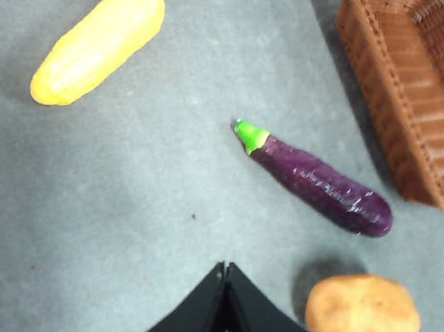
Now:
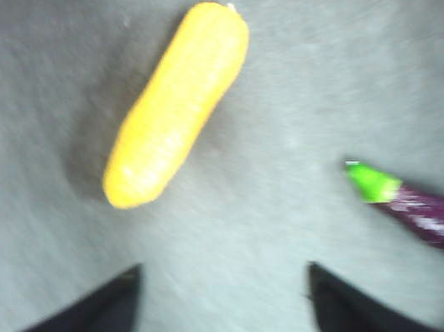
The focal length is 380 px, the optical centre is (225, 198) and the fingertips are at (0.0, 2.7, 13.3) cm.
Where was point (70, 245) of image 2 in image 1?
out of view
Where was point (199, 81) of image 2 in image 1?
[123, 21]
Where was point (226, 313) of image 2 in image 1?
[120, 215]
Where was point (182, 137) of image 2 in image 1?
[106, 55]
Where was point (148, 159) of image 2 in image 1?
[73, 63]
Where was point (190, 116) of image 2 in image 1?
[114, 43]
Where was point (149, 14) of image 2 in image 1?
out of view
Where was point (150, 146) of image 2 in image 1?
[77, 52]
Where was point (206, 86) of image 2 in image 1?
[130, 26]
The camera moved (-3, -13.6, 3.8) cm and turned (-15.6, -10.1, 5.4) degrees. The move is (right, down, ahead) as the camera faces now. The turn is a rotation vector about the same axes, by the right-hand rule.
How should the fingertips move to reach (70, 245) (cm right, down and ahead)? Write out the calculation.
Same point in image 1: out of view, so can't triangulate
Depth by eye ≈ 23.3 cm
Right of the camera = (x − centre x) × depth / focal length = (70 − 225) × 23.3 / 380 = -9.5 cm
Down from the camera = (y − centre y) × depth / focal length = (245 − 198) × 23.3 / 380 = 2.9 cm
From the fingertips = (right, down, depth) − fingertips = (-9.5, 2.9, 23.3) − (0.0, 2.7, 13.3) = (-9.5, 0.2, 10.0) cm
Would the fingertips close on that exact spot? no
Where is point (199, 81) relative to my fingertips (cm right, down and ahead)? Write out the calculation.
Same point in image 1: (123, 21)
Lens distortion: small
Without the rotation = (123, 21) rotated by (15.6, 10.1, -5.4) degrees = (157, -107)
Shift in y = -107 − 81 = -188 px
Pixels from centre = -107 − 198 = -305 px
Depth = (focal length × move down − pixels from centre × move ahead) / shift = (380 × (-13.6) − (-305) × 3.8) / (-188) = (-5168 − (-1159)) / (-188) = -4009 / (-188) = 21.3 cm
Right of the camera = (x − centre x) × depth / focal length = (199 − 225) × 21.3 / 380 = -1.5 cm
Down from the camera = (y − centre y) × depth / focal length = (81 − 198) × 21.3 / 380 = -6.6 cm
From the fingertips = (right, down, depth) − fingertips = (-1.5, -6.6, 21.3) − (0.0, 2.7, 13.3) = (-1.5, -9.3, 8.0) cm
Would the fingertips close on that exact spot? no
